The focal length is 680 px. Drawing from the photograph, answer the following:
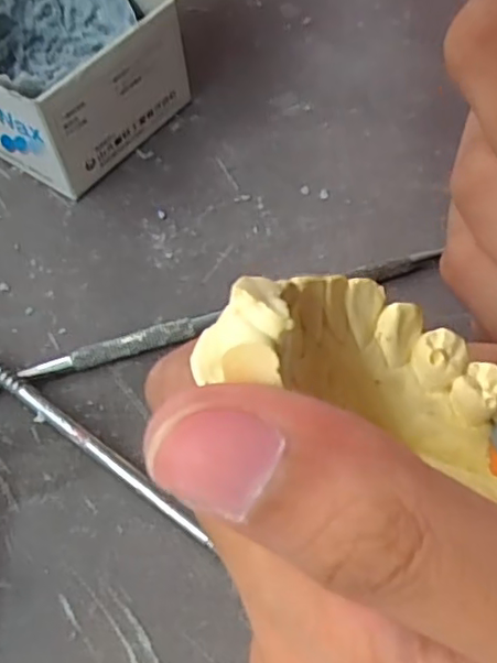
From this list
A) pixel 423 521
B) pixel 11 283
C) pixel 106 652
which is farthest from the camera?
pixel 11 283

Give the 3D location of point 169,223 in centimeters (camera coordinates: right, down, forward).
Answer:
(-2.2, -3.1, 19.9)

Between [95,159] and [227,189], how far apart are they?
3.8 cm

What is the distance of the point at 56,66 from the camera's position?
21.7cm

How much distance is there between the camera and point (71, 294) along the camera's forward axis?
18.8 cm

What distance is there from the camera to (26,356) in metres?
0.178

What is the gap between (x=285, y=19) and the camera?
0.246 m

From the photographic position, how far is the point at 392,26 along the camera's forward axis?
9.49 inches

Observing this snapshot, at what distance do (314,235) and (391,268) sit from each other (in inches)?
1.02

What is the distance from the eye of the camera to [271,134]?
0.217 metres

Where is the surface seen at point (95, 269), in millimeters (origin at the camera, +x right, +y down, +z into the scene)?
(-41, -17, 192)

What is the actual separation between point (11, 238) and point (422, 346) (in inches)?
5.58

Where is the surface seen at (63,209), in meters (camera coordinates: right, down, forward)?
(-0.052, -0.035, 0.204)

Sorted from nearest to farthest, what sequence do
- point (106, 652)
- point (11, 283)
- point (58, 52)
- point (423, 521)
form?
1. point (423, 521)
2. point (106, 652)
3. point (11, 283)
4. point (58, 52)

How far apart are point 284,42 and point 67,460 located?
0.161 m

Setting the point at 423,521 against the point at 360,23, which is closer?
the point at 423,521

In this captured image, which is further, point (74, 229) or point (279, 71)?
point (279, 71)

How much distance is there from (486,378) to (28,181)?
0.161 metres

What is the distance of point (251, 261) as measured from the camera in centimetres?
19.2

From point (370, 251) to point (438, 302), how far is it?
0.024 meters

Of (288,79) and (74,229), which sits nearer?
(74,229)

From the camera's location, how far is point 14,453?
6.47 inches

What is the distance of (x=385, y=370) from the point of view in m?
0.093
